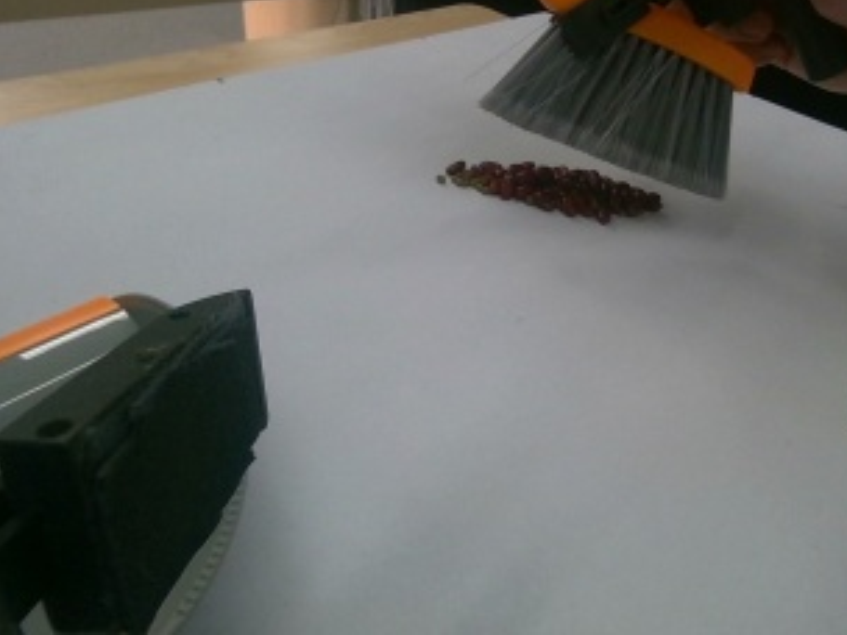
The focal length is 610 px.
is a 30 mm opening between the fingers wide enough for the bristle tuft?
No.

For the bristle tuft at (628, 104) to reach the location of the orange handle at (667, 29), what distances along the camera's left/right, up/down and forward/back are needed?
16 mm to the right; 33 mm up; 14 mm back.

